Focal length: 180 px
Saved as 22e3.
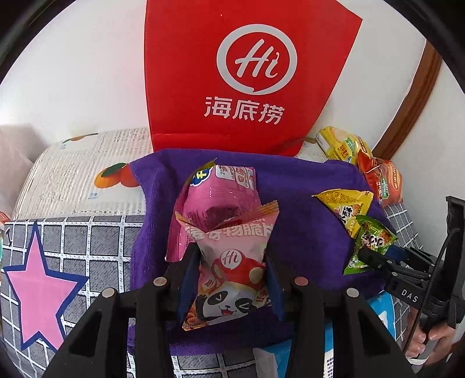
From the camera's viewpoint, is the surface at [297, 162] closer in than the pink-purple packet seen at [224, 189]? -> no
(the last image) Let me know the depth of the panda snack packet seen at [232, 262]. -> 10.5 cm
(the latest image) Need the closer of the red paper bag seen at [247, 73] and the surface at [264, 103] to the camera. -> the red paper bag seen at [247, 73]
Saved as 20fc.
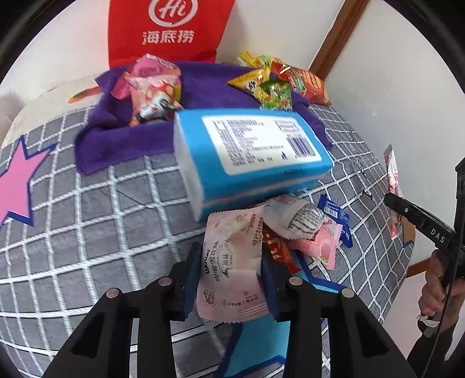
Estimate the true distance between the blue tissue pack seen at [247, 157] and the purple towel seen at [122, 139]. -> 12.3 cm
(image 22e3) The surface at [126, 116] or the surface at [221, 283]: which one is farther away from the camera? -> the surface at [126, 116]
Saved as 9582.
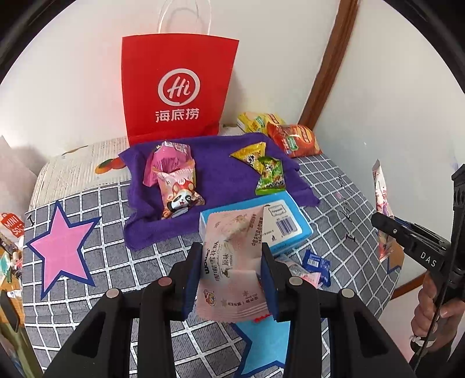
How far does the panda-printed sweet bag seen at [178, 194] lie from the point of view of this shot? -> 26.1 cm
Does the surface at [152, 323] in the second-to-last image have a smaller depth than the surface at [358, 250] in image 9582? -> yes
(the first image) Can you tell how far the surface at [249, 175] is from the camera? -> 17.5 cm
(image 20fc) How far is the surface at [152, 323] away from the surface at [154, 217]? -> 11.1 cm
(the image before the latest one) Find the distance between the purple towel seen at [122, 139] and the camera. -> 14.6 cm
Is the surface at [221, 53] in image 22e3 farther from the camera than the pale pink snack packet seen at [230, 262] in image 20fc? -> yes
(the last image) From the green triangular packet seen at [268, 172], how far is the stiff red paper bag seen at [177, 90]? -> 24.6 cm
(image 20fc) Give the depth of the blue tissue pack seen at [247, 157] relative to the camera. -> 13.5 cm
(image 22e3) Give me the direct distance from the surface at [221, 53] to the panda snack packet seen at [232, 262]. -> 17.8 cm
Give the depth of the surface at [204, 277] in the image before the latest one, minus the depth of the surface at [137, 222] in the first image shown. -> -7.8 cm
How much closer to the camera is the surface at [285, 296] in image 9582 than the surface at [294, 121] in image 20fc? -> 11.5 cm
